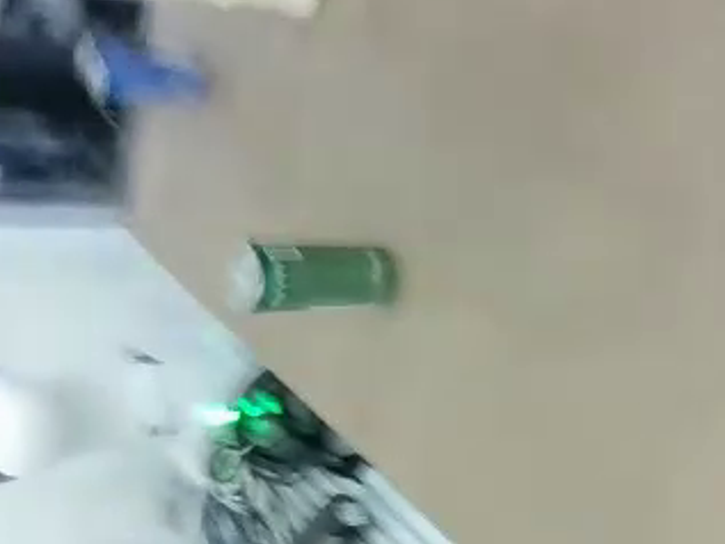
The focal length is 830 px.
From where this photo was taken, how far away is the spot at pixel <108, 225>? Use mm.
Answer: Around 1767 millimeters.
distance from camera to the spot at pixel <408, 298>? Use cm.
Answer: Around 61.9 centimeters.
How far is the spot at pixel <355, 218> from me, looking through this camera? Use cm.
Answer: Around 66.4 centimeters.
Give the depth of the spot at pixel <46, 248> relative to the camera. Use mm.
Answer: Around 1668 millimeters.
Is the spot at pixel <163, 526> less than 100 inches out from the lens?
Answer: Yes.
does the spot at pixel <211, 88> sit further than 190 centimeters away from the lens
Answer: No.
